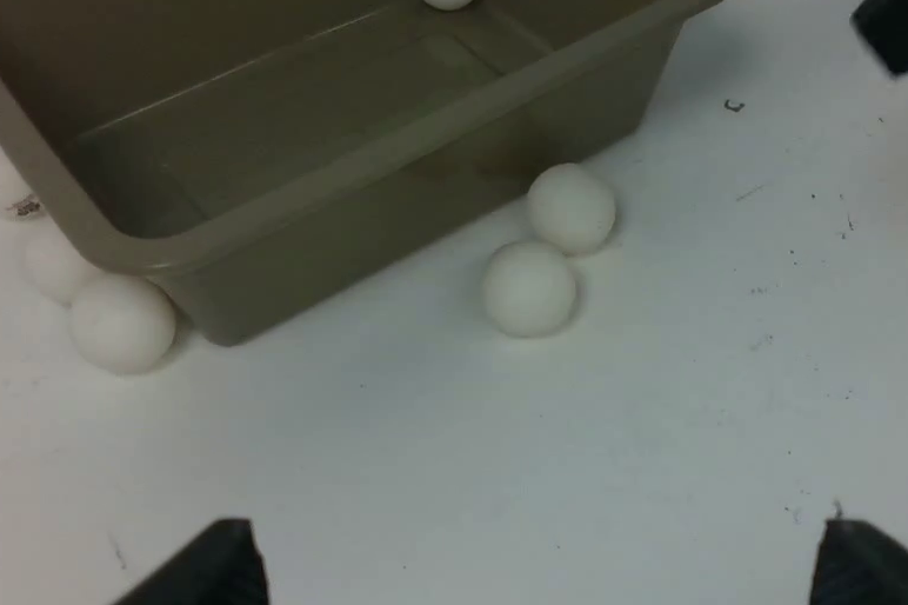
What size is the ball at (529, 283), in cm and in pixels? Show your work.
Actual size: about 3.9 cm
Endpoints: (529, 241), (529, 337)
Size in pixels = 337 - 241 = 96 px
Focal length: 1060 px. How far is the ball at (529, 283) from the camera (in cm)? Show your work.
Depth = focal length * actual size / size in pixels = 1060 * 3.9 / 96 = 43.1 cm
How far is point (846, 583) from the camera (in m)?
0.106
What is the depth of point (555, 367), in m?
0.442
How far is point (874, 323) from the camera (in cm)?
46.1
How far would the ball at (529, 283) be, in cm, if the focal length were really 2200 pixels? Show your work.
Depth = focal length * actual size / size in pixels = 2200 * 3.9 / 96 = 89.4 cm
